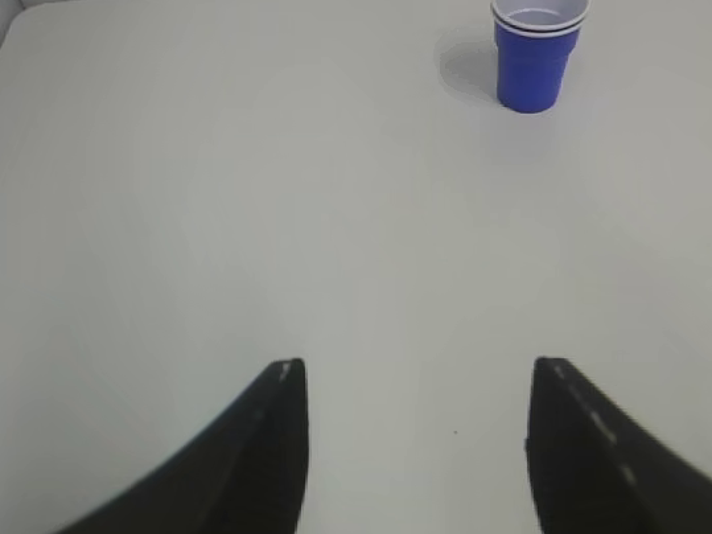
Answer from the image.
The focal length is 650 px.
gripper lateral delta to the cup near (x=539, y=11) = 94 millimetres to the right
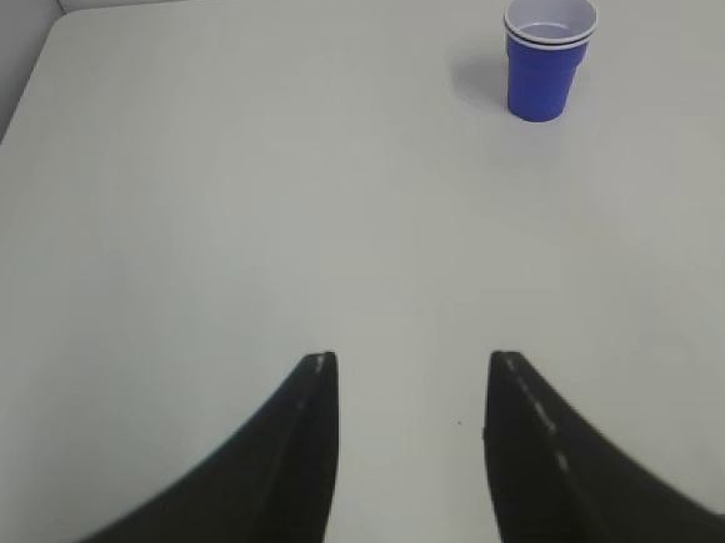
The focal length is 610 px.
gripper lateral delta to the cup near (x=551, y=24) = 114 millimetres to the right
